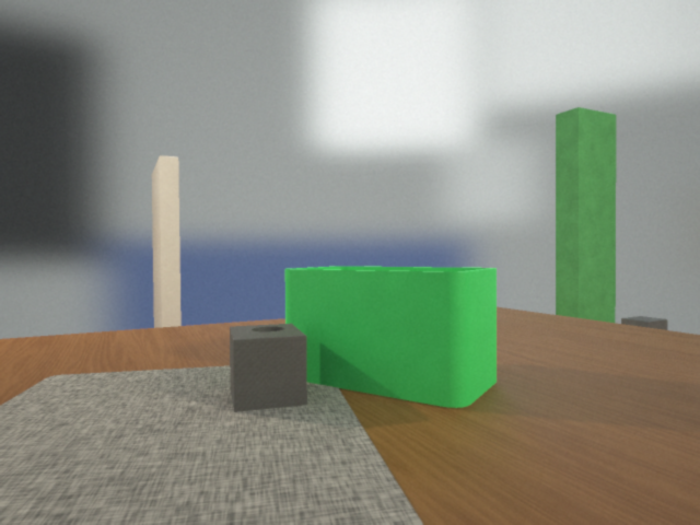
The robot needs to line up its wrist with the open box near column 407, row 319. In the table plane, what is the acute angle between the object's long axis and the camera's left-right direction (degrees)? 32 degrees
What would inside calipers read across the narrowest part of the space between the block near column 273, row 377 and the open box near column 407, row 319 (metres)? 0.008 meters
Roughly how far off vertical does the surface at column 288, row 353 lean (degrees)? 0 degrees
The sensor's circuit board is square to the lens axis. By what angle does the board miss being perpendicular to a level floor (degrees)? 1 degree
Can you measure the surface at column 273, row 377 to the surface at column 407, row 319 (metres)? 0.118 meters
